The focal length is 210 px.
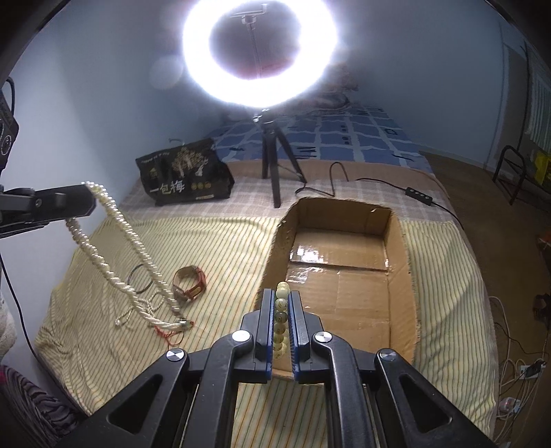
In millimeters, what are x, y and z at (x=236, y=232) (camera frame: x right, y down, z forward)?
(-76, -13, 391)

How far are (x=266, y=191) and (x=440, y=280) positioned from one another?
40.4 cm

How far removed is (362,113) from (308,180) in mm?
896

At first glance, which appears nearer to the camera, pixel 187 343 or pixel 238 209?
pixel 187 343

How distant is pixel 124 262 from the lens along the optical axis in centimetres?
37.1

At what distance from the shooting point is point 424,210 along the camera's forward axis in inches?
14.91

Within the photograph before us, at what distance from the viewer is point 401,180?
0.47 m

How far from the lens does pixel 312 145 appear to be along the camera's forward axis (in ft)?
2.27

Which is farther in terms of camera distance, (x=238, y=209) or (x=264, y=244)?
(x=238, y=209)

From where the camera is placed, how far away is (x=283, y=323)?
0.12 m

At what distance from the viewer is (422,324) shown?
22.3cm

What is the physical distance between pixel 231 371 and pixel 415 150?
88.9 centimetres

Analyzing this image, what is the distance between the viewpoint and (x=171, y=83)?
654 millimetres

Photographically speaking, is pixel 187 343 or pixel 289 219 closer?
pixel 187 343

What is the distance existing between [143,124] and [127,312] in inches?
26.81

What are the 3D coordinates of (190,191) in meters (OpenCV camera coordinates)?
(-0.208, -0.115, 0.472)

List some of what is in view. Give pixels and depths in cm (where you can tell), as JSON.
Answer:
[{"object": "yellow striped bedcover", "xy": [224, 241], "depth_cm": 38.0}, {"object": "pale yellow-green beaded bracelet", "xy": [281, 310]}, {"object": "box", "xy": [401, 269], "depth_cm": 24.4}, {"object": "red cord tassel", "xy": [169, 334]}, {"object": "long multi-strand white pearl necklace", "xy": [130, 234]}]

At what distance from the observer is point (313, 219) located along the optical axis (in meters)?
0.35
